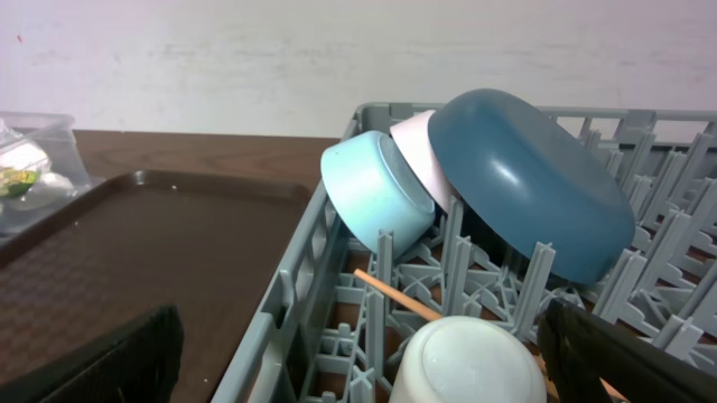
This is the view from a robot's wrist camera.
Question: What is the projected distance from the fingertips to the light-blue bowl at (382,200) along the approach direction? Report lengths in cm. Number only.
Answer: 18.7

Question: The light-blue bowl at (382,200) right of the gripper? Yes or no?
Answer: Yes.

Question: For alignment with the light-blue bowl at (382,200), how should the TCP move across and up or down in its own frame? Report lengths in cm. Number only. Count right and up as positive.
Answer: (2.0, -4.8)

